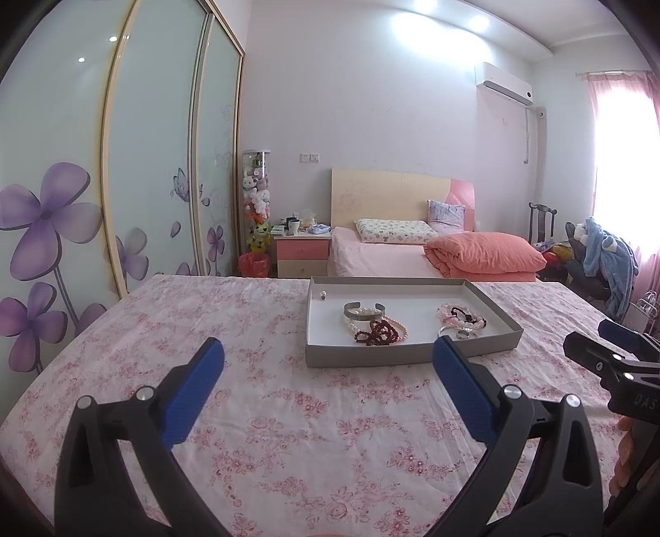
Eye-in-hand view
Operator: What's the distance to point (497,210) from the camera position (m)? Leave out the unit.
Robot: 2.40
Operator: how much farther is point (218,275) compared to point (348,325)
(in m) Leave out the unit.
Robot: 1.49
Operator: Tell me the distance from the camera to point (194,196). (in m) Leave out the unit.
Robot: 1.38
Operator: Depth to point (201,216), please. (in m) Leave out the unit.
Robot: 1.51
